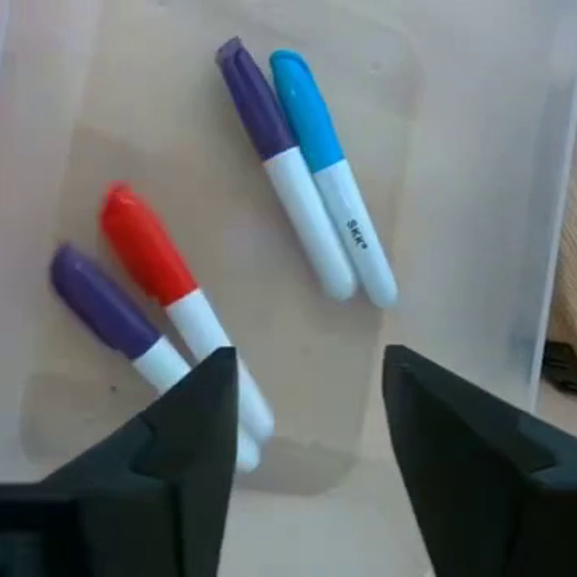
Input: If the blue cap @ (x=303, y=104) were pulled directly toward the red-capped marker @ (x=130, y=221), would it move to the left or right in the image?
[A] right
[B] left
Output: B
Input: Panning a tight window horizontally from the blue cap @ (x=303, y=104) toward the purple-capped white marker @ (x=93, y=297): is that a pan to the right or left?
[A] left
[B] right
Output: A
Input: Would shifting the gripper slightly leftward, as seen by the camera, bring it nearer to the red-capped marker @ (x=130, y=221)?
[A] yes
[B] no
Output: A
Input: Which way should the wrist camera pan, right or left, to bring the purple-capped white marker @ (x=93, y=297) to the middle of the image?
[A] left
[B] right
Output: A
